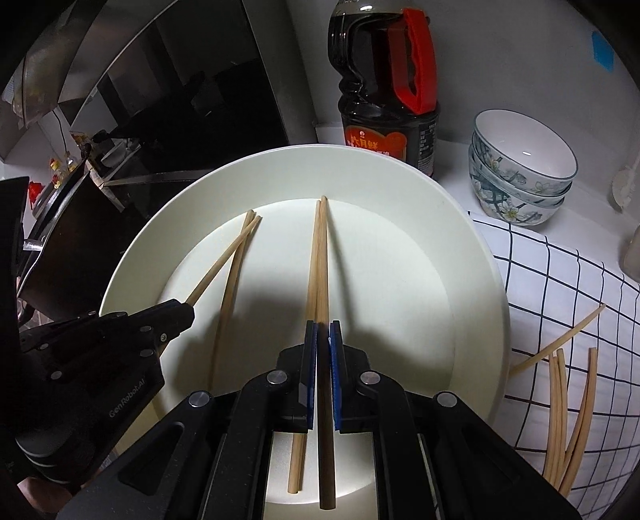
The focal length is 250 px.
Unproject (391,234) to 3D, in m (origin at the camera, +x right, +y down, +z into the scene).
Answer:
(0.058, -0.032, 0.198)

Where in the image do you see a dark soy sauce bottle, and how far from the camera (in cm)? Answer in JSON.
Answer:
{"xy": [384, 92], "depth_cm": 16.1}

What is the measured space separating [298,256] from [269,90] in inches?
7.37

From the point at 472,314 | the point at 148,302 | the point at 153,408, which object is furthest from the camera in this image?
the point at 148,302

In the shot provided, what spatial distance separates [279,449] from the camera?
0.129m

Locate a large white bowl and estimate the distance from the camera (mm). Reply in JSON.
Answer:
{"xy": [472, 256], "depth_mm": 123}

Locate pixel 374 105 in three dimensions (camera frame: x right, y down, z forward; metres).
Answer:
(0.045, -0.144, 0.172)

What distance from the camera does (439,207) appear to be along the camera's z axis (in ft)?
0.474

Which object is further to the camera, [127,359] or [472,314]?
[472,314]

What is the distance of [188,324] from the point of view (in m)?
0.149

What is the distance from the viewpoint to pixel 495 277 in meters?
0.103

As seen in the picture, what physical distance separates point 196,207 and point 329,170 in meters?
0.134

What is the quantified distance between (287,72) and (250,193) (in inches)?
6.30

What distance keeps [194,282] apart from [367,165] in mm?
187

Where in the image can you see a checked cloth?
[560,280]

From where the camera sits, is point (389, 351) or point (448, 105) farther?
point (448, 105)

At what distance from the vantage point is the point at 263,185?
227mm

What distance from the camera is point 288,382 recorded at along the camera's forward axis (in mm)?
74

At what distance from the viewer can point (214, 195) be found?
0.720 feet

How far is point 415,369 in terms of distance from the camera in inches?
5.60
